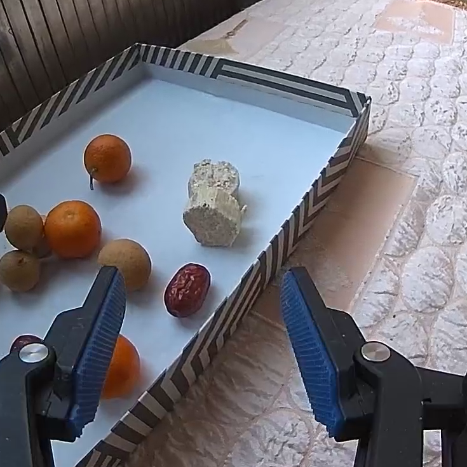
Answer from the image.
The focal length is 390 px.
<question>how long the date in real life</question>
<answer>Roughly 0.028 m.</answer>
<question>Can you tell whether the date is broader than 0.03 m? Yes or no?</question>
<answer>No.</answer>
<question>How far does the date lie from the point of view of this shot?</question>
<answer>Roughly 0.180 m.</answer>
